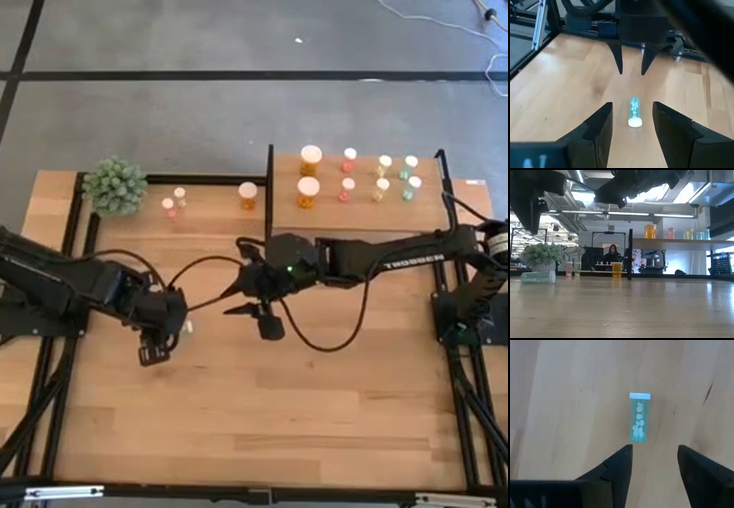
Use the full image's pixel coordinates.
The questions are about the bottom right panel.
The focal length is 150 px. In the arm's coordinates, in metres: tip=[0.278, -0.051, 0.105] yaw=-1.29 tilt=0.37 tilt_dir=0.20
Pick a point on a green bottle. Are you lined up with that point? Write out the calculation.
Green bottle: pixel (638, 417)
Going straight down, the gripper lands at: (645, 440)
Gap right in the picture ≈ -0.011 m
Gap up in the picture ≈ 0.031 m
Picture right, in the arm's axes = (cos(yaw), sin(yaw)) = (cos(-1.29), sin(-1.29)) = (0.277, -0.961)
Picture up, in the arm's axes = (-sin(yaw), cos(yaw)) = (0.961, 0.277)
Move = gap right * picture right + gap up * picture up = -0.011 * (0.277, -0.961) + 0.031 * (0.961, 0.277) = (0.027, 0.019) m
New position = tip + move = (0.278, -0.051) + (0.027, 0.019) = (0.305, -0.032) m
Distance to move = sqrt(0.027^2 + 0.019^2) = 0.033 m
Lined up (within 0.02 m)? 0.033 >= 0.02, so no
